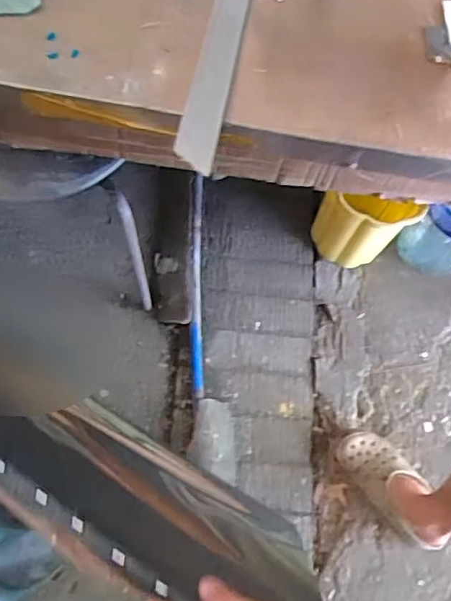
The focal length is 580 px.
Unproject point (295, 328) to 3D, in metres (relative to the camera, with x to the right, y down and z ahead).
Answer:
(0.156, 0.060, 1.326)

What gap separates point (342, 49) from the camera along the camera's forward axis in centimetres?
63.4

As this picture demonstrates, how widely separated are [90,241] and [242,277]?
366 millimetres

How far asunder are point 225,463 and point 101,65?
82.8 centimetres

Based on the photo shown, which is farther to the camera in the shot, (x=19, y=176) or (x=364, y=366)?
(x=364, y=366)

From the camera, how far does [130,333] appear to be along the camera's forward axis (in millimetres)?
1282

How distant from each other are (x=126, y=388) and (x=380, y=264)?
25.72 inches

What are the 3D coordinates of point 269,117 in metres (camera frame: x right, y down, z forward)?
(0.046, -0.188, 0.581)

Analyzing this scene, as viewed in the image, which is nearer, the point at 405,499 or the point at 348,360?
the point at 405,499

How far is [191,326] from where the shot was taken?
128.7cm

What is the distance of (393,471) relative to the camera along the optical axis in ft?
3.914

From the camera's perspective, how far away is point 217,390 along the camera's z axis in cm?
124.1

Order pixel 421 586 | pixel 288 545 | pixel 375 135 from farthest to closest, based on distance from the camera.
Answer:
1. pixel 421 586
2. pixel 288 545
3. pixel 375 135

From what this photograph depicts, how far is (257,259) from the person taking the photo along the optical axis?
4.488 feet

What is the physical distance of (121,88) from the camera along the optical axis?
0.581 metres

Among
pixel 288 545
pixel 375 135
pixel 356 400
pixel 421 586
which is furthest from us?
pixel 356 400

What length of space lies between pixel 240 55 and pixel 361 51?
14.1cm

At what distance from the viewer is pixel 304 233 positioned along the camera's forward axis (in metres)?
1.398

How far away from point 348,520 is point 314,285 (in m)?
0.490

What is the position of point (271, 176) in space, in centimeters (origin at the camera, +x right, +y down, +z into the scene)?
(6.3, -16.9, 77.5)

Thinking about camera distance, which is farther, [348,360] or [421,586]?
[348,360]

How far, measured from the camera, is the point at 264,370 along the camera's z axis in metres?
1.280

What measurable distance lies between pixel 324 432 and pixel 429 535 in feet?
0.839
